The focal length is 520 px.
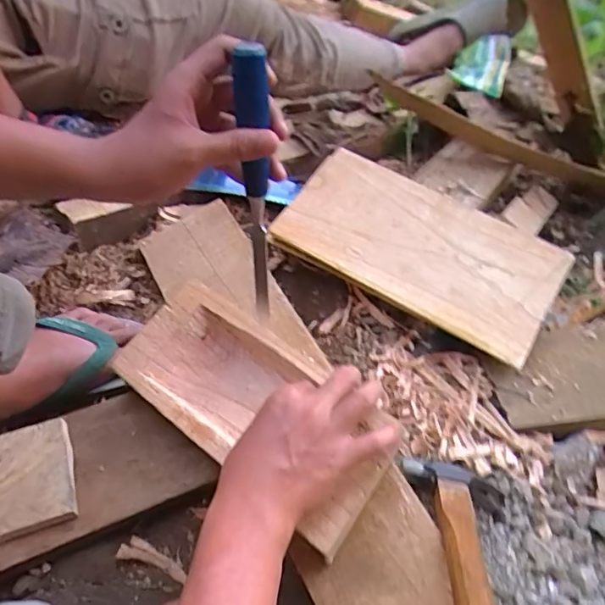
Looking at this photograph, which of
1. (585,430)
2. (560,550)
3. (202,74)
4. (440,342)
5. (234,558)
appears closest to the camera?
(234,558)

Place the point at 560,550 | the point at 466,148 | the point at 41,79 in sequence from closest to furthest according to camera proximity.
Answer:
the point at 560,550 → the point at 41,79 → the point at 466,148

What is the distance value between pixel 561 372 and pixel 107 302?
1.741 feet

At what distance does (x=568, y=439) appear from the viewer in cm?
54.7

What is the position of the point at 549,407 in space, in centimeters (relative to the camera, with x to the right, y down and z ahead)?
(25.9, 11.0, 54.6)

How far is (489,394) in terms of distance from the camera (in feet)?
1.843

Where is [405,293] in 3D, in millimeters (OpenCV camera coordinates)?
(119, -10, 602)

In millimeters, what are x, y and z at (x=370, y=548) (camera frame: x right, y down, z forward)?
(58, 211, 446)

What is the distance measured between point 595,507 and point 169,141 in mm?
526

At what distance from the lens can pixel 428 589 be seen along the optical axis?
1.366ft

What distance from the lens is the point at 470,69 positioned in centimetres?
93.7

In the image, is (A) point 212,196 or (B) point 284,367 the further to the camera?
(A) point 212,196

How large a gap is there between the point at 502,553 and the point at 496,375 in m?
0.184

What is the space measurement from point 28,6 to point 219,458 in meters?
0.605

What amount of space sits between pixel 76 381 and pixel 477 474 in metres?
0.425

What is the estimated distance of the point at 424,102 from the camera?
0.833 m

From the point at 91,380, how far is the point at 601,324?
0.623m

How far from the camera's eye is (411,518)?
0.446 meters

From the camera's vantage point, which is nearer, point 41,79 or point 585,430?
point 585,430

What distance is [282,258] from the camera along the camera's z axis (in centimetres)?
71.2

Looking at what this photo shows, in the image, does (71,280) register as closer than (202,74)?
No

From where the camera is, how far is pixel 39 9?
64.8cm

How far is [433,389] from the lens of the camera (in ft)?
1.864
